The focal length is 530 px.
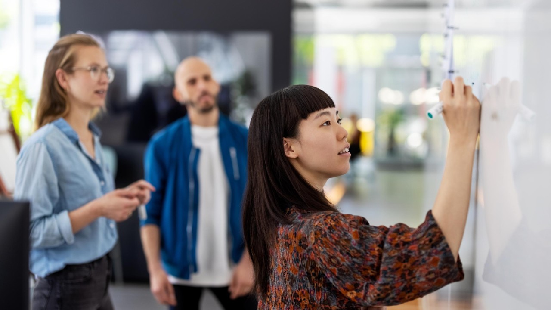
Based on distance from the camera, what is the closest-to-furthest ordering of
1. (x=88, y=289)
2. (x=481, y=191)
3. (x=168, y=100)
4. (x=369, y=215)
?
1. (x=481, y=191)
2. (x=88, y=289)
3. (x=168, y=100)
4. (x=369, y=215)

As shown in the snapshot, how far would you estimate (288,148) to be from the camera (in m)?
1.30

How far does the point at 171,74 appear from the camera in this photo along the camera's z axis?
4957 millimetres

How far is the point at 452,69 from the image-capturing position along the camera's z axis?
4.65 ft

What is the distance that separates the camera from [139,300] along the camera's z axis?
15.3 feet

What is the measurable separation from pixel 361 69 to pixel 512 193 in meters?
14.4

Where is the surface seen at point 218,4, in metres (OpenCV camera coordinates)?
(-0.52, -1.37, 4.84)

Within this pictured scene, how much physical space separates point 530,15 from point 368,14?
12614 mm

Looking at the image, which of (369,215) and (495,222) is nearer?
(495,222)

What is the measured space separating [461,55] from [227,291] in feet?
5.41

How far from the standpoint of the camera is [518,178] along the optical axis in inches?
44.0

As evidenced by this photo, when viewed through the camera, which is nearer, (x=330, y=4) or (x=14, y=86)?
(x=14, y=86)

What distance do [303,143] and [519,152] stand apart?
0.47 m

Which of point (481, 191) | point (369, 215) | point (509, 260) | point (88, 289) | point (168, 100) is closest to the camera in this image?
point (509, 260)

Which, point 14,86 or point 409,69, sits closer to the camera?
point 14,86

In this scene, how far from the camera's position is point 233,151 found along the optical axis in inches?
108

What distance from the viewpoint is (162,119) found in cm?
494

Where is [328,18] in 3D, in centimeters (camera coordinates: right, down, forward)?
(132, -342, 1332)

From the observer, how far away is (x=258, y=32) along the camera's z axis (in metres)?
4.80

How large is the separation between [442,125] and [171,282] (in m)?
1.81

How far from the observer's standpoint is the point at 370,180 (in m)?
13.1

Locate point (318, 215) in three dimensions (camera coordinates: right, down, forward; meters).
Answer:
(0.09, 0.13, 1.13)

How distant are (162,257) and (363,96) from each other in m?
13.2
